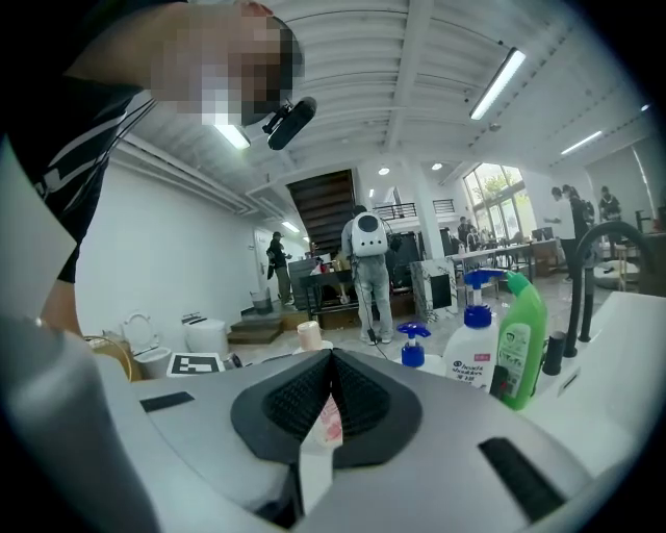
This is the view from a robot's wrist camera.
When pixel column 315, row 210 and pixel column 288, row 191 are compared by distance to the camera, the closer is pixel column 288, row 191.
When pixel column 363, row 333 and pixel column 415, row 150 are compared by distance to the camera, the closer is pixel column 363, row 333.
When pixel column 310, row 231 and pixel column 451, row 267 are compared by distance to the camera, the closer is pixel column 451, row 267.
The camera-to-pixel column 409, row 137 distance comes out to 2.03 metres.
